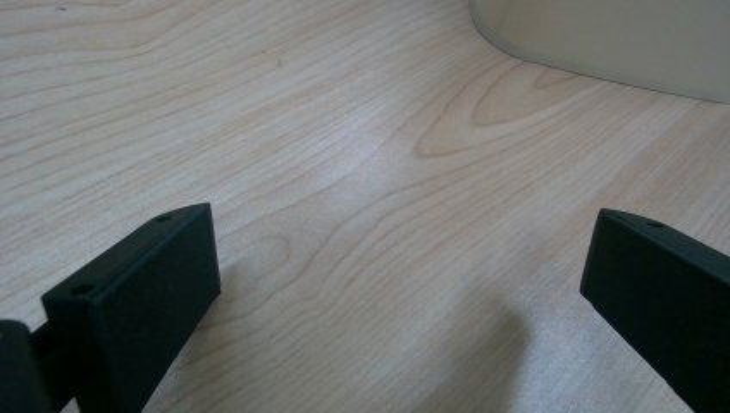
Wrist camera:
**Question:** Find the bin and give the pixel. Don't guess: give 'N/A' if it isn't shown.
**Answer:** (x=603, y=43)

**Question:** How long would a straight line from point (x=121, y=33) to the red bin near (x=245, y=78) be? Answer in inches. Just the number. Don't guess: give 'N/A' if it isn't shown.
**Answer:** N/A

